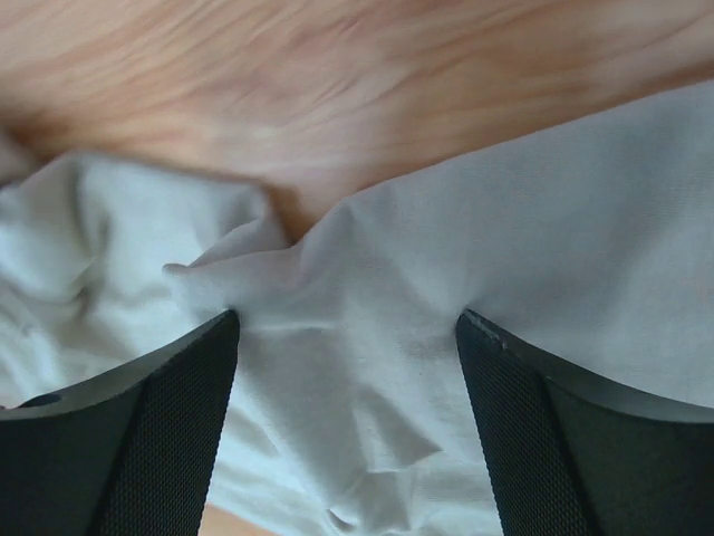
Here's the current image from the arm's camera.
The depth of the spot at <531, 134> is 11.5 centimeters.
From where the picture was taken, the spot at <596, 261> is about 12.3 centimeters away.
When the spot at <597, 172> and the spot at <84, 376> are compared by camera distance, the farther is the spot at <84, 376>.
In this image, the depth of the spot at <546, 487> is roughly 8.6 centimeters.
